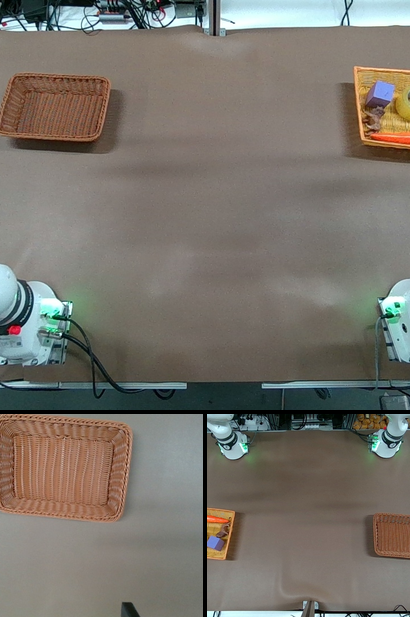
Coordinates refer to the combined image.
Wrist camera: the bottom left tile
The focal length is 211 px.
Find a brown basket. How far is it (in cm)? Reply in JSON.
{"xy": [59, 469], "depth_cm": 58.6}
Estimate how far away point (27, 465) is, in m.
0.587
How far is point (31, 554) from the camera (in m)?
0.657
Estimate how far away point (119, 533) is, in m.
0.628
